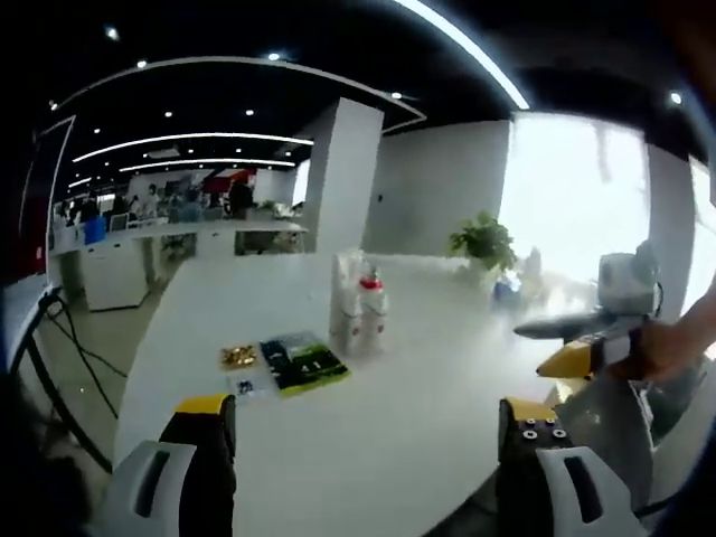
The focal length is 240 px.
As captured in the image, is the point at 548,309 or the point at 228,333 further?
the point at 548,309

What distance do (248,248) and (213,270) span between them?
8.759 feet

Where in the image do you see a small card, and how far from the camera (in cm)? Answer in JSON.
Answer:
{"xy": [243, 384], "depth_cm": 30.0}

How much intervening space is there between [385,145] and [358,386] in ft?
13.332

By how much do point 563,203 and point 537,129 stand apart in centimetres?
91.5

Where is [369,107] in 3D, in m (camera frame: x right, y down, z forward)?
(0.011, -2.381, 2.378)

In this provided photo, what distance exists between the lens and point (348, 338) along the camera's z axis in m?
0.402

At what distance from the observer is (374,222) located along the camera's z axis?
12.299 feet

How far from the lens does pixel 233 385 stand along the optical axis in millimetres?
292

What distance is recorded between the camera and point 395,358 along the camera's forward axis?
0.431 m

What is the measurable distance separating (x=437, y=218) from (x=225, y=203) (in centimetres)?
381.8

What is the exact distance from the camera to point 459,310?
2.331ft

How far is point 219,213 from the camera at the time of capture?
3443 millimetres

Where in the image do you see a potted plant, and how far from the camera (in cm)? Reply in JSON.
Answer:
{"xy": [483, 239], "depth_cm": 106.8}

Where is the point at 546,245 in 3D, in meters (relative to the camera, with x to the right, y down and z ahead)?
(1.786, -0.469, 1.858)

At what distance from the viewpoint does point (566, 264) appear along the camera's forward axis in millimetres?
1695

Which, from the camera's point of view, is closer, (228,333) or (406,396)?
(406,396)

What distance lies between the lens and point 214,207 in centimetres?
348.8
